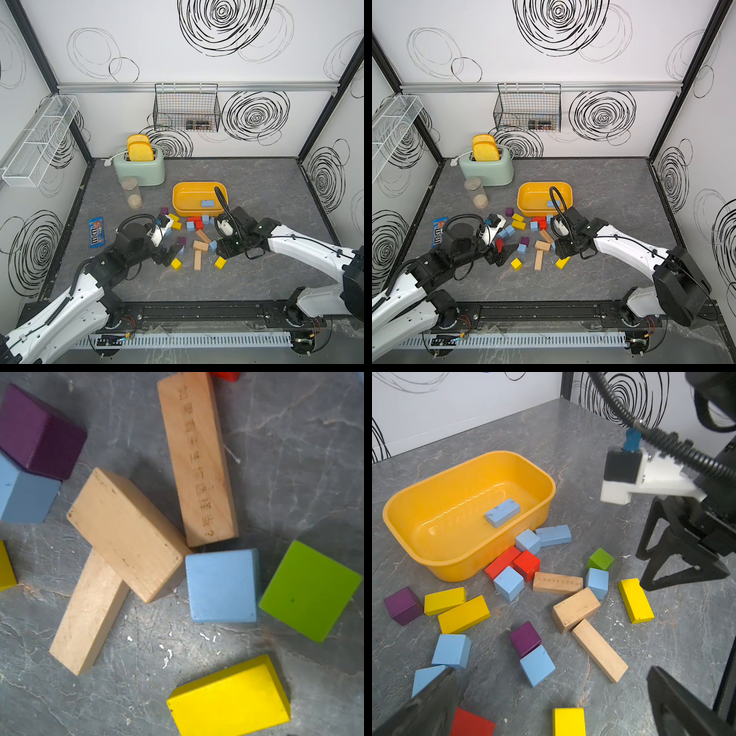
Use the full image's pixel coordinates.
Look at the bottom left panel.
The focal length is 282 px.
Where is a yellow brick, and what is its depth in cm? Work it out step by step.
Location: (228, 703)
Endpoints: (176, 725), (283, 685)
Apparent size = sqrt((283 - 176)^2 + (725 - 685)^2) = 114 px
True size: about 6.2 cm
Distance from the camera = focal length * true size / apparent size = 282 * 6.2 / 114 = 15.3 cm
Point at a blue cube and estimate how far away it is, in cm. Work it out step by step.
Location: (221, 585)
Endpoints: (222, 551), (222, 622)
Apparent size = 622 - 551 = 71 px
True size: about 2.9 cm
Distance from the camera = focal length * true size / apparent size = 282 * 2.9 / 71 = 11.5 cm
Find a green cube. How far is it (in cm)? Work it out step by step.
Location: (309, 591)
Endpoints: (275, 573), (343, 611)
Apparent size = sqrt((343 - 275)^2 + (611 - 573)^2) = 78 px
True size: about 3.0 cm
Distance from the camera = focal length * true size / apparent size = 282 * 3.0 / 78 = 10.8 cm
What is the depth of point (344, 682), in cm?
14.3
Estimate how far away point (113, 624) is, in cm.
17.7
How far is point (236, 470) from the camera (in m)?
0.14
